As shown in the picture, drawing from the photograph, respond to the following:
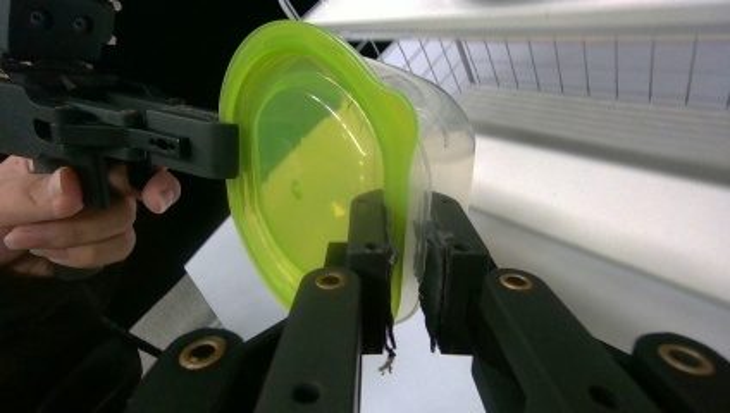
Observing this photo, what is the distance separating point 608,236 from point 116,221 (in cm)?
33.2

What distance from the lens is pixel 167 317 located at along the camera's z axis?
1444 mm

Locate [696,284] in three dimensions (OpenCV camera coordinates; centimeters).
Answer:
(20.4, 4.8, 22.8)

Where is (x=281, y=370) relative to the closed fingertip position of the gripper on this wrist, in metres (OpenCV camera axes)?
(-0.019, 0.015, -0.065)

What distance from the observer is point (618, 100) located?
33.3 cm

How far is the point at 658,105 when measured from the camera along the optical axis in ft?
1.019

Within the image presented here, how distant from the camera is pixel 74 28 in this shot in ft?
0.646

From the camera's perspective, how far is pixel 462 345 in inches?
3.13

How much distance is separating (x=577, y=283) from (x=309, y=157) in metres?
0.240

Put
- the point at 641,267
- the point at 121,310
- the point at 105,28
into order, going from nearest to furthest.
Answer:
1. the point at 105,28
2. the point at 641,267
3. the point at 121,310

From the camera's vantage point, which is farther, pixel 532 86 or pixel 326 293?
pixel 532 86

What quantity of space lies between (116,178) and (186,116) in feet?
0.318

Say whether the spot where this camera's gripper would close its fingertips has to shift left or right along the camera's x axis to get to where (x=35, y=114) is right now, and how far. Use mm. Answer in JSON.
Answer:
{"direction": "left", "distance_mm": 139}

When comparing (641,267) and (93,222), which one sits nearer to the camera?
(93,222)

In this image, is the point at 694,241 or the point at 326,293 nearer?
the point at 326,293

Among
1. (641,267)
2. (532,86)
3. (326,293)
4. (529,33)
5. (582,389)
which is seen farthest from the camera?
(532,86)

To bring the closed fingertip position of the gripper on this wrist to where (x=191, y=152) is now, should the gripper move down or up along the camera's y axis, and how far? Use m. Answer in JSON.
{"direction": "up", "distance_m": 0.028}

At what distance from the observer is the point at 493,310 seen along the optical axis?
6.6 cm

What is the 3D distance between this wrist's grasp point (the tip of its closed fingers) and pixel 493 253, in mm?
233

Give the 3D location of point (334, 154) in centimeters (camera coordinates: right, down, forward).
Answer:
(-0.9, -1.6, 11.4)

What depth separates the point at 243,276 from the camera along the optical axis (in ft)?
1.509

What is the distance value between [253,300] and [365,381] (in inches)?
7.01

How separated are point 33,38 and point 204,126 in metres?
0.118

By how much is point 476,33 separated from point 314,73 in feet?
0.382

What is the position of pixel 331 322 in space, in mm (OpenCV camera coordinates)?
(-5, 18, 58)

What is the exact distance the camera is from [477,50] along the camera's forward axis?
496 mm

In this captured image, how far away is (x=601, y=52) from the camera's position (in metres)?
0.388
